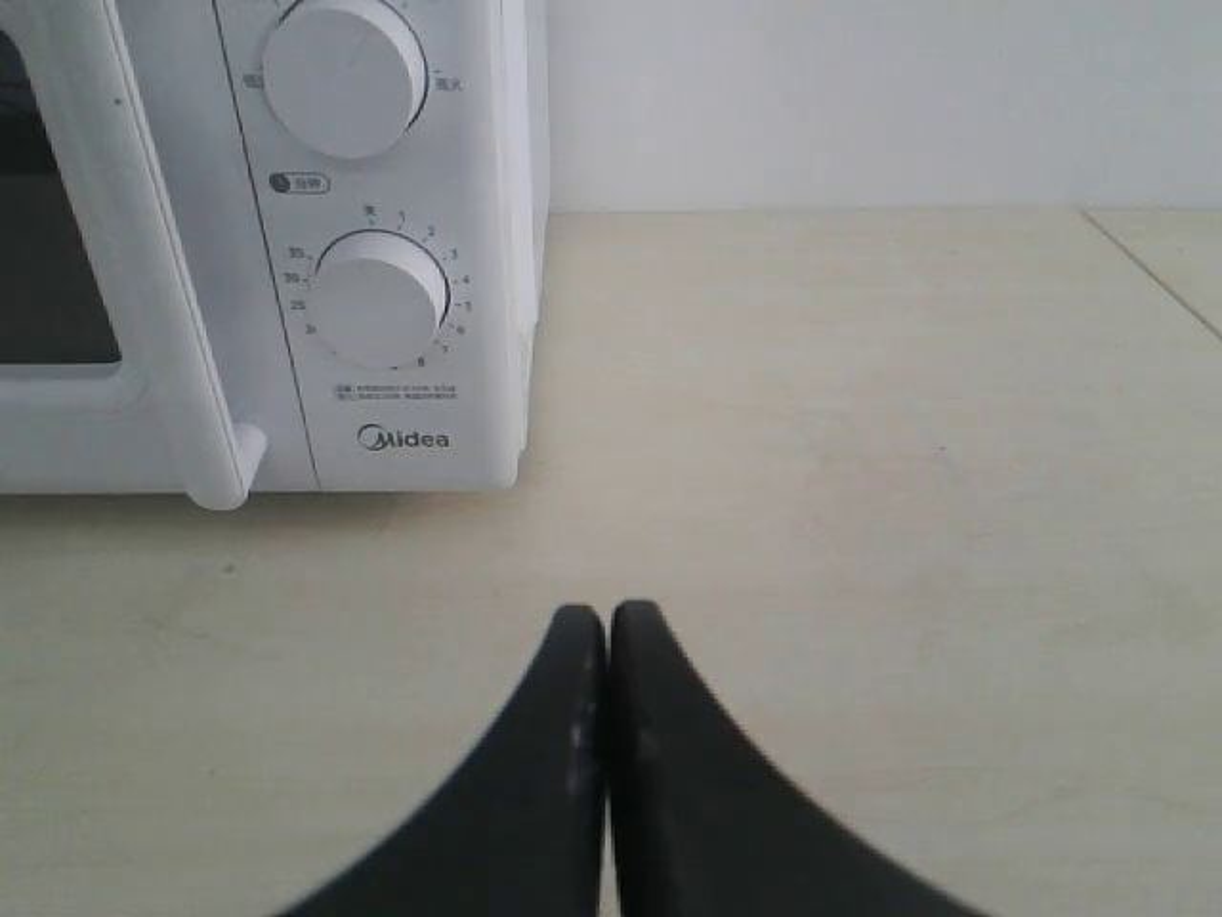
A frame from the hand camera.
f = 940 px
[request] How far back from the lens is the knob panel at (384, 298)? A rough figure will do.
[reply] 12 inches
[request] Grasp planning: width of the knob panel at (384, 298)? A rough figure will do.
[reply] 2 inches
